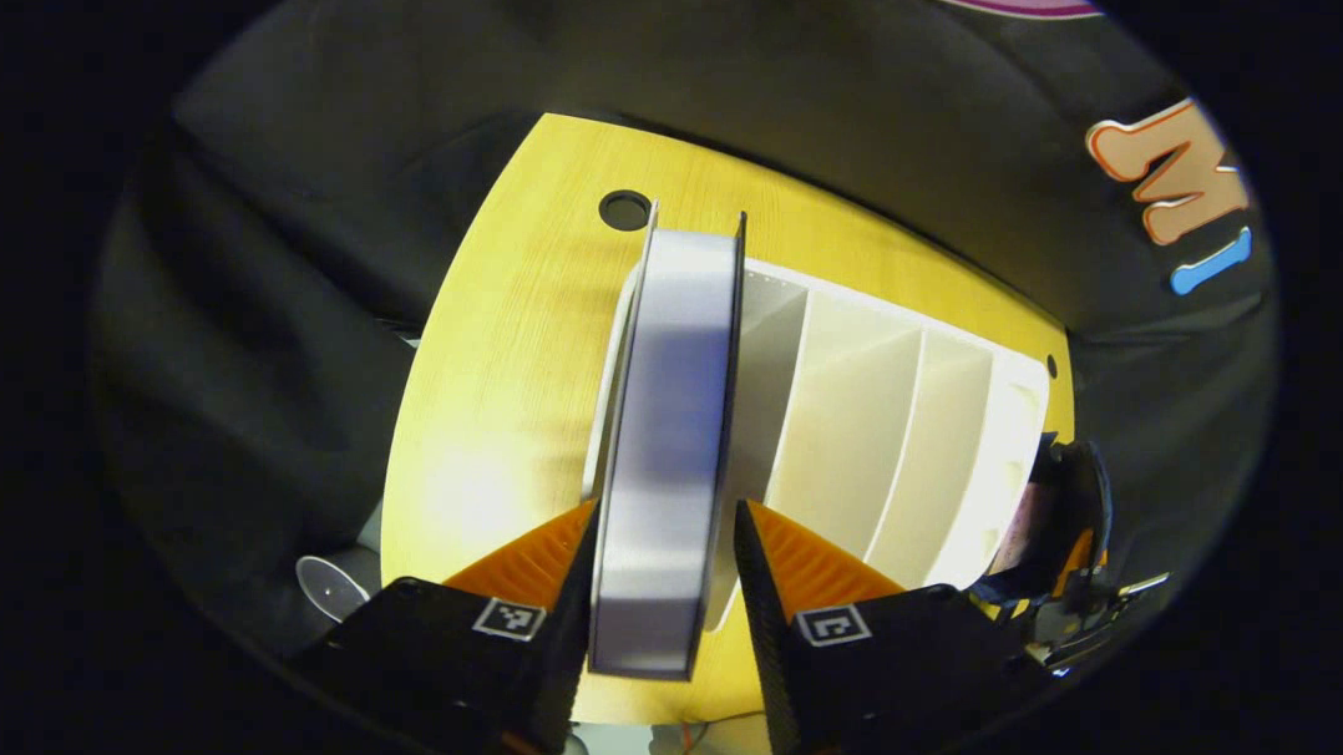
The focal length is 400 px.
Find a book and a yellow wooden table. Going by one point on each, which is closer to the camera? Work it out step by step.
Book: at (669, 416), depth ≈ 12.7 cm
Yellow wooden table: at (506, 366), depth ≈ 29.8 cm
Compare the depths: 12.7 < 29.8
Closer to the camera: book
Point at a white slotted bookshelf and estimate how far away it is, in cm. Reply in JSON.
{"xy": [881, 427], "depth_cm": 21.5}
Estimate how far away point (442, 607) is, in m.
0.059
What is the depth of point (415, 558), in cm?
22.8
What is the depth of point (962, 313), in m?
0.478
